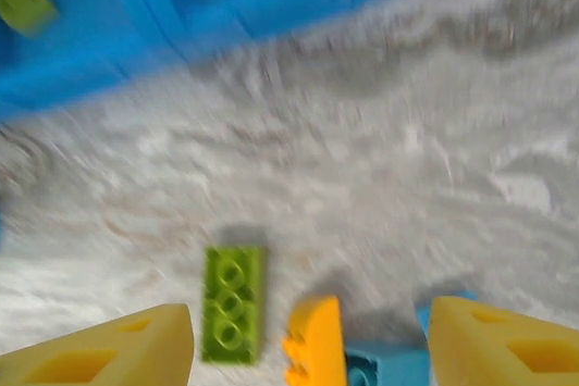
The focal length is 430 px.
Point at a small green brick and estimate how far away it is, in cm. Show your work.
Position in the image: (234, 270)
Endpoints: (231, 363), (236, 247)
Apparent span = √((236 - 231)² + (363 - 247)²) = 116 px
Physical span ≈ 6.2 cm
Distance = focal length · physical span / apparent span = 430 · 6.2 / 116 = 23.0 cm
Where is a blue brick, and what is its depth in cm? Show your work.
Position in the image: (386, 375)
Endpoints: (347, 380), (429, 380)
Apparent span = 429 - 347 = 82 px
Physical span ≈ 4.2 cm
Distance = focal length · physical span / apparent span = 430 · 4.2 / 82 = 22.0 cm
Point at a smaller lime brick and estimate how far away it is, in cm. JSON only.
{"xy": [19, 1], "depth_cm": 30.0}
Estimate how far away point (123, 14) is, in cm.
30.9
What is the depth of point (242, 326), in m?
0.23
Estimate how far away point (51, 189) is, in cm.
29.3
